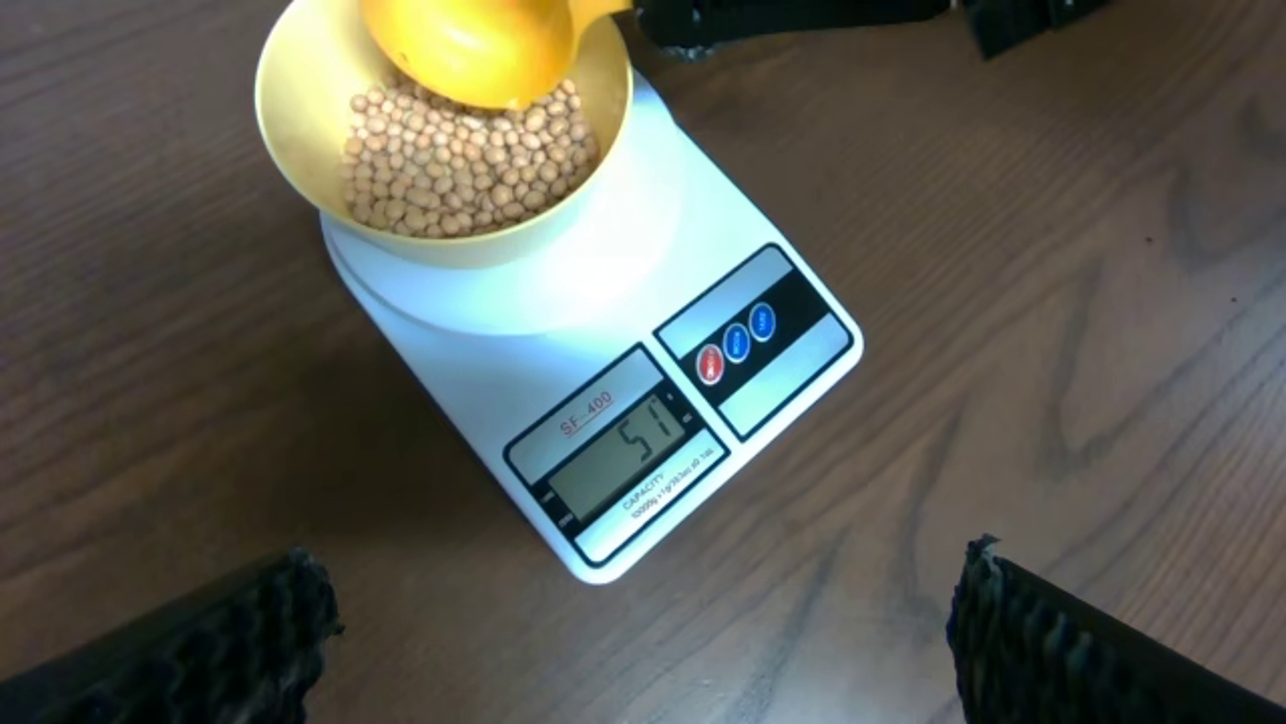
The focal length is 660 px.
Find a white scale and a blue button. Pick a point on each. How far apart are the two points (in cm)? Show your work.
White scale: pixel (617, 358), depth: about 25.2 cm
Blue button: pixel (734, 334), depth: about 26.3 cm
Difference across the image: about 4.7 cm
Depth difference = 26.3 - 25.2 = 1.1 cm
Total distance = sqrt(difference across the image^2 + depth difference^2) = sqrt(4.7^2 + 1.1^2) = 4.8 cm
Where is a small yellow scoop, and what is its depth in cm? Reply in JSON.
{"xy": [485, 51], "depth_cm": 21.1}
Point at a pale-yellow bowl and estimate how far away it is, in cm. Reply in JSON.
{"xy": [324, 61], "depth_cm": 21.9}
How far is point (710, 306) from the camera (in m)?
0.263
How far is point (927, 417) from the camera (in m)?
0.280
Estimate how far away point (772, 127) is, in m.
0.321
